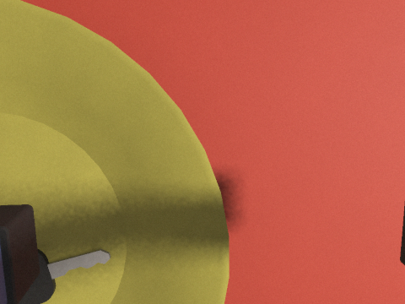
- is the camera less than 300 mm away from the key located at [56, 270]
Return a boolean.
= true
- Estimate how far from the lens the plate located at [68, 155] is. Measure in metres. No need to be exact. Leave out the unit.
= 0.17
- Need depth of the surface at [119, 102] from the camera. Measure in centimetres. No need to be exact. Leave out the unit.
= 15
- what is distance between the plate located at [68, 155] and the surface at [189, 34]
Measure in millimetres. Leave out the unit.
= 71
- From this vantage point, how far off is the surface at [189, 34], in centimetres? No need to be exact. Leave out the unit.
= 17
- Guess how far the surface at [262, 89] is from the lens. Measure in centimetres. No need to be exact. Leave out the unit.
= 17
